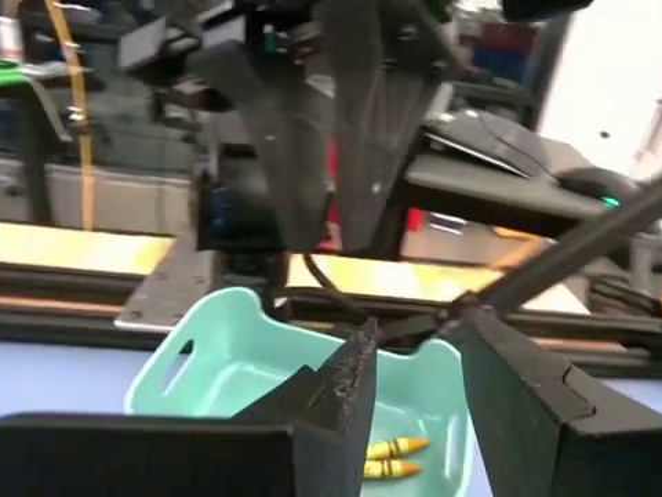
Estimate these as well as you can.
Which is farther away in this picture, the point at (13, 234) or the point at (15, 202)? Answer in a sentence.
Of the point at (13, 234) and the point at (15, 202), the camera is farther from the point at (15, 202).

Which object, the point at (124, 214) or the point at (40, 156), has more distance to the camera? Answer in a sentence.
Looking at the point at (124, 214) and the point at (40, 156), the one further back is the point at (124, 214).

distance from camera to the point at (305, 221)? Answer in a sentence.
In camera coordinates, the point at (305, 221) has a depth of 0.165 meters.

depth of the point at (515, 182)
Answer in a sentence.
The camera depth at the point at (515, 182) is 0.638 meters.

